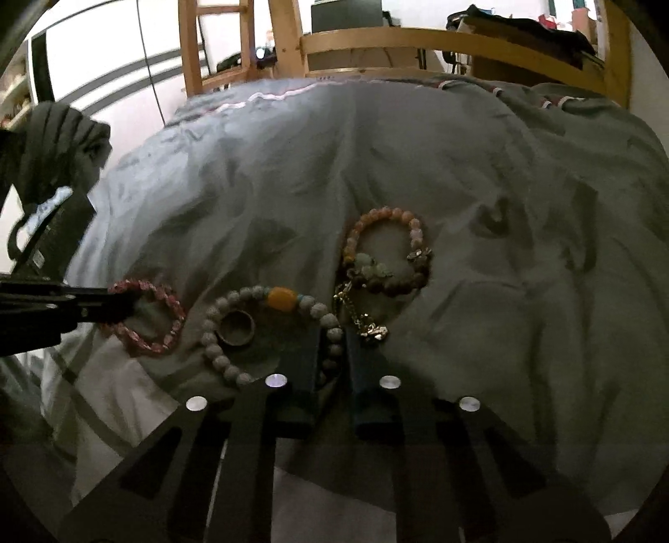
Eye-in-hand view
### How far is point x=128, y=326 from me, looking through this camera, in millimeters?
122 millimeters

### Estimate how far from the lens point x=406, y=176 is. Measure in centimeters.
18.9 centimeters

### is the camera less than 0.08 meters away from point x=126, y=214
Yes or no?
no

